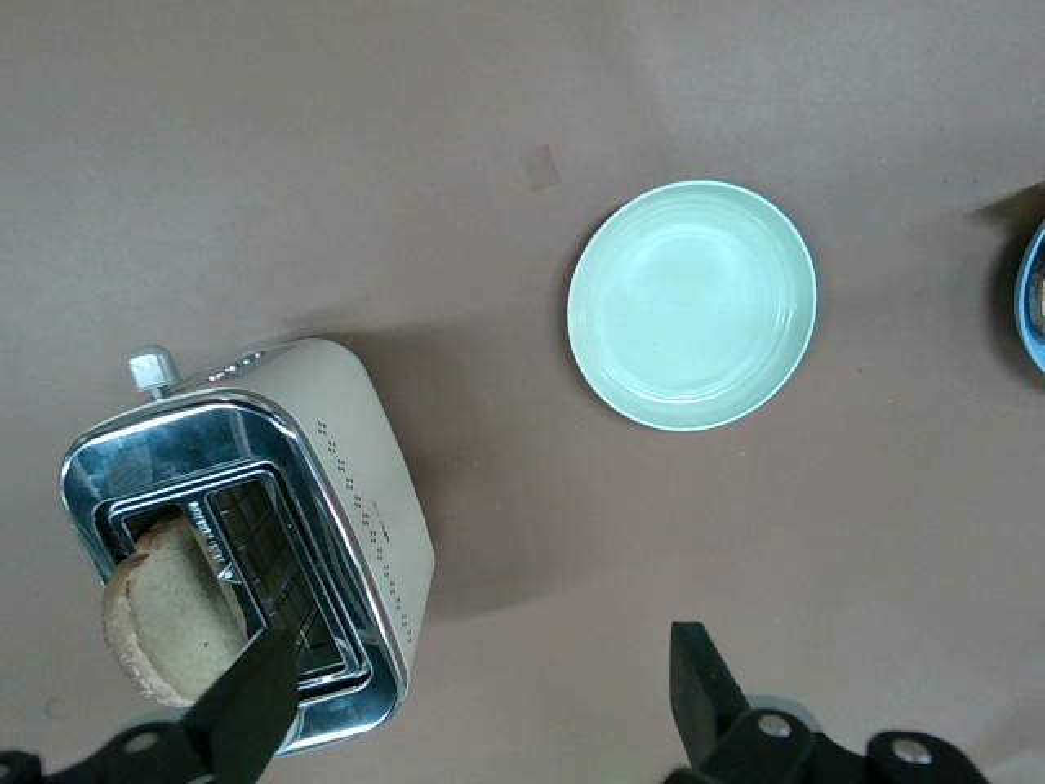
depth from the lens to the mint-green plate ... 20 inches
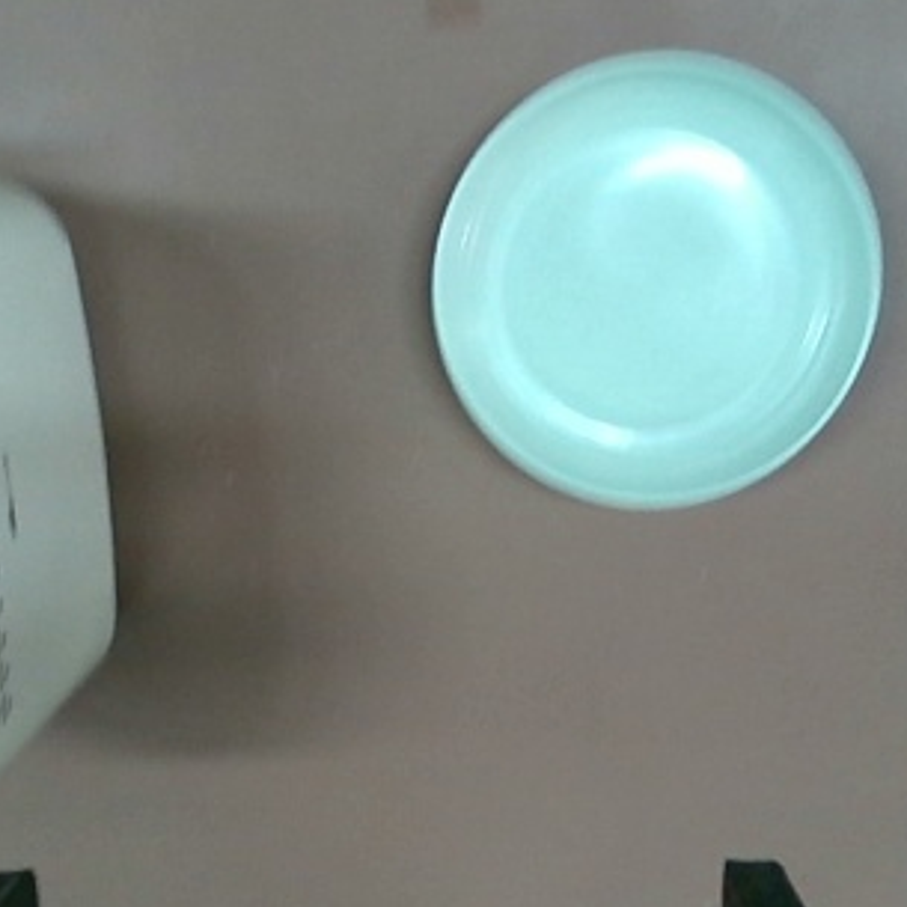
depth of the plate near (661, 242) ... 21 inches
